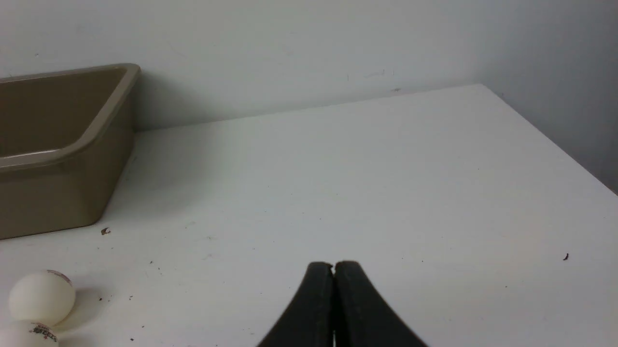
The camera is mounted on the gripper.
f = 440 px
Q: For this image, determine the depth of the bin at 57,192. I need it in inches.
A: 14.7 in.
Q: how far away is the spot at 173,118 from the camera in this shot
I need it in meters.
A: 0.585 m.
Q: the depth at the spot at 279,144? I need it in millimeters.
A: 514 mm.
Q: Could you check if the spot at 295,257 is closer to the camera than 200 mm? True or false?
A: False.
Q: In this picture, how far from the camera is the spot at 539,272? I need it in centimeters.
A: 32.5 cm.
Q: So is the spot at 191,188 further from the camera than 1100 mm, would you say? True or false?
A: False.
